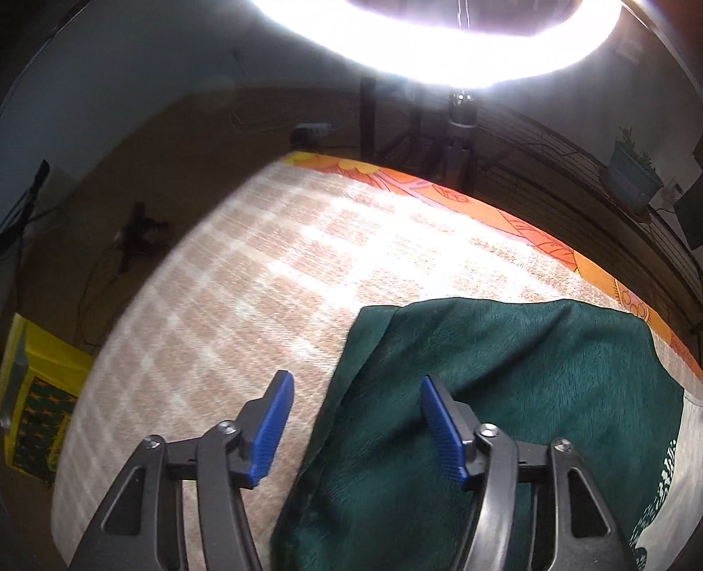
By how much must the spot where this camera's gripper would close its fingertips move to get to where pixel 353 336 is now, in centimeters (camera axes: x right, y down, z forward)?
(-0.2, -2.1, 0.1)

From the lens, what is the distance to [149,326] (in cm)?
14.3

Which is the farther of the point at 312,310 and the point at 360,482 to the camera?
the point at 312,310

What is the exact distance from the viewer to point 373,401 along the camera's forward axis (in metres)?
0.11

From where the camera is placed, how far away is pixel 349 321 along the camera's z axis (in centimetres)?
13.4

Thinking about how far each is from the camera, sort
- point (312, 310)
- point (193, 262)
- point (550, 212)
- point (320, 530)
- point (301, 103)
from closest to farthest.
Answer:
1. point (320, 530)
2. point (312, 310)
3. point (193, 262)
4. point (550, 212)
5. point (301, 103)

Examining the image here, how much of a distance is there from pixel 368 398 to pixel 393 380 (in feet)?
0.04

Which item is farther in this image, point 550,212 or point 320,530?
point 550,212

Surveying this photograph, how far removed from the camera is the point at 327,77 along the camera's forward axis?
0.85 m

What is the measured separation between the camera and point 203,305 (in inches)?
5.77

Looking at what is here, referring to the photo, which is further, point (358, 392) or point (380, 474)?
point (358, 392)

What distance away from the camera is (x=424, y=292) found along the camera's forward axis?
0.454 ft

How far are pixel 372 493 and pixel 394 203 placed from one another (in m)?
0.17

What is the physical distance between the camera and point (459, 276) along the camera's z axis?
0.465 feet

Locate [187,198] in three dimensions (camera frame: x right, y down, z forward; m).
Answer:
(-0.428, -0.273, 0.567)

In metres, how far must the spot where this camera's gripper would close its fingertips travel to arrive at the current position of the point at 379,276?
0.06

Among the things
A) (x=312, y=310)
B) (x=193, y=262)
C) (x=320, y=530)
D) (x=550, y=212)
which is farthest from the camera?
(x=550, y=212)

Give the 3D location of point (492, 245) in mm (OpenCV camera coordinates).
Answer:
(85, -36, 150)

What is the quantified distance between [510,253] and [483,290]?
0.04 meters

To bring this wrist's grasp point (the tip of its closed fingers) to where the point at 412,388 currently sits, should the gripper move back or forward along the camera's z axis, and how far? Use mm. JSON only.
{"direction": "back", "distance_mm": 20}

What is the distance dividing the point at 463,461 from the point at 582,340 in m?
0.11

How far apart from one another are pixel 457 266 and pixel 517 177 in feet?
2.31

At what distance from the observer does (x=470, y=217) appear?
162mm

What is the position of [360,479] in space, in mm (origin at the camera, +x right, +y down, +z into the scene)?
(2, 69, 92)

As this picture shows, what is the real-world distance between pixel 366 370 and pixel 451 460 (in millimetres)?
60

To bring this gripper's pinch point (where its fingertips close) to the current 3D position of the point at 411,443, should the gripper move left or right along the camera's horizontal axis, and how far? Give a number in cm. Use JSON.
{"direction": "right", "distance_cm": 2.2}

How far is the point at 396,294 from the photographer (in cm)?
13.9
